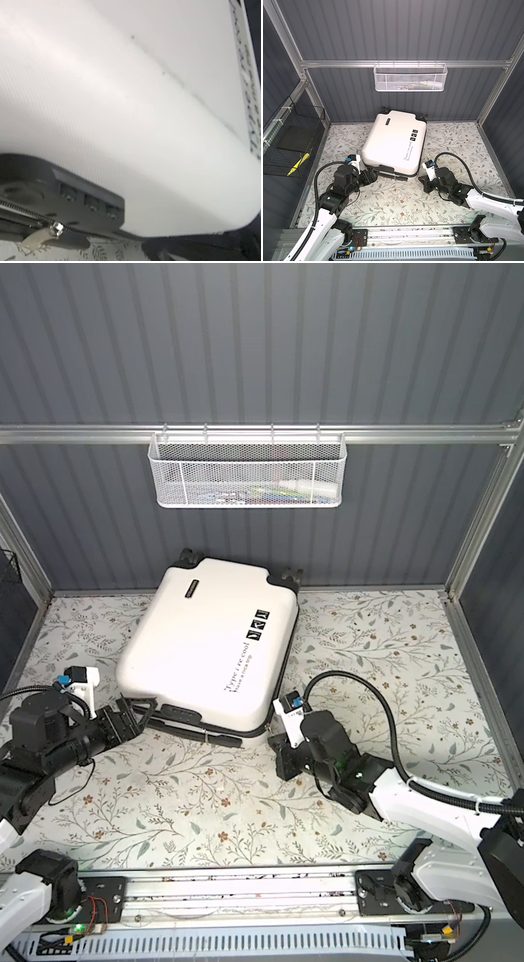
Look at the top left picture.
The nearer to the camera, of the surface at (111, 186) and the black lock near (57, 184), is the black lock near (57, 184).
In camera coordinates, the surface at (153, 30) has a depth of 0.145 m.
By my estimate, the surface at (197, 215) is 0.210 m from the camera.
The distance from the camera to the surface at (237, 208) is 0.217 m.
From the viewpoint of this photo, the surface at (245, 102) is 0.228 m away.
In this image, the depth of the surface at (126, 84) is roughly 0.127 m.
